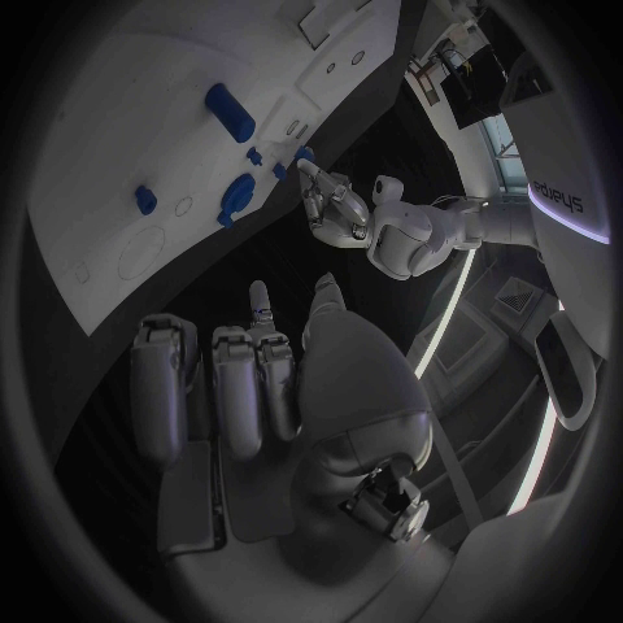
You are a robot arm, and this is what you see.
- checking depth order, pixel (x=217, y=247) or pixel (x=160, y=252) nearer the camera? Use a full sentence.
- In this photo, of pixel (x=217, y=247) and pixel (x=160, y=252), the one closer to the camera is pixel (x=160, y=252).
- I'm trying to tell which is farther from the camera, pixel (x=203, y=133) or pixel (x=208, y=171). Use a full sentence.
- Looking at pixel (x=203, y=133) and pixel (x=208, y=171), the one further back is pixel (x=208, y=171).
- Estimate depth: pixel (x=270, y=269). Use a full sentence.
- Seen from the camera, pixel (x=270, y=269) lies at a depth of 78.6 cm.
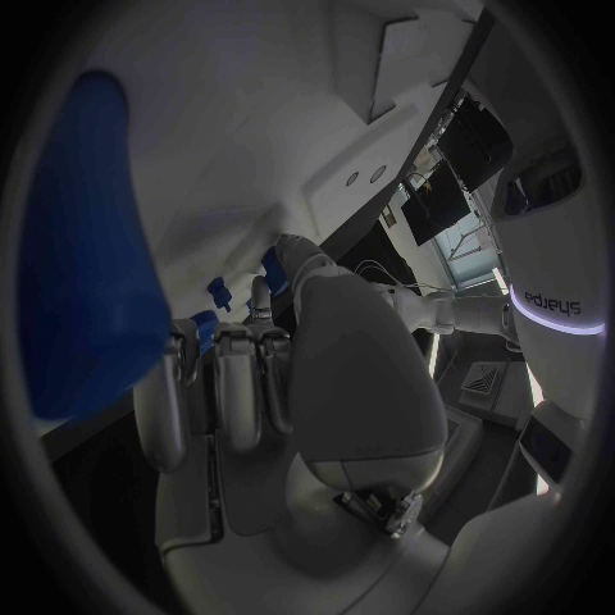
- checking depth order, pixel (x=232, y=283) or pixel (x=255, y=255) nearer the camera? Use a full sentence.
- In this photo, of pixel (x=232, y=283) and pixel (x=255, y=255), the one closer to the camera is pixel (x=255, y=255).
- I'm trying to tell which is farther from the camera, pixel (x=208, y=329) or pixel (x=264, y=201). Use a full sentence.
- Looking at pixel (x=208, y=329) and pixel (x=264, y=201), the one further back is pixel (x=208, y=329).
- Estimate depth: pixel (x=206, y=262). Use a full sentence.
- Seen from the camera, pixel (x=206, y=262) lies at a depth of 9.5 cm.
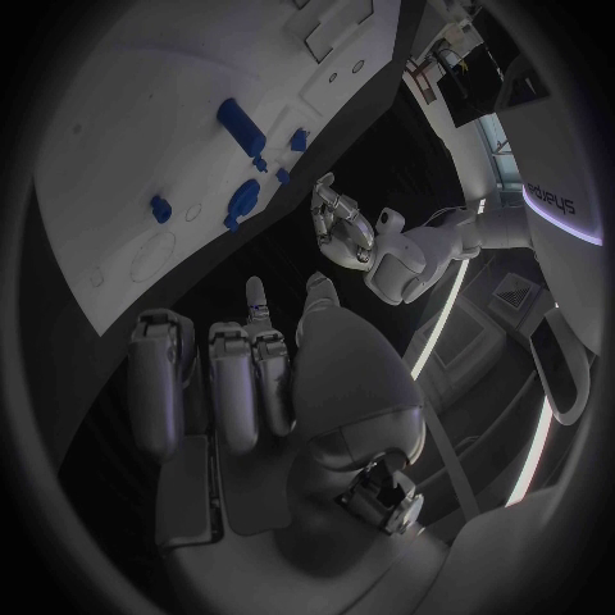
- checking depth order, pixel (x=190, y=139) or pixel (x=176, y=236) nearer the camera? Use a full sentence.
- In this photo, of pixel (x=190, y=139) and pixel (x=176, y=236), the one closer to the camera is pixel (x=190, y=139).
- I'm trying to tell which is farther from the camera, pixel (x=217, y=201) or pixel (x=197, y=192). Use a full sentence.
- Looking at pixel (x=217, y=201) and pixel (x=197, y=192), the one further back is pixel (x=217, y=201).
- Estimate depth: pixel (x=454, y=376). Use a full sentence.
- Seen from the camera, pixel (x=454, y=376) lies at a depth of 171.8 cm.
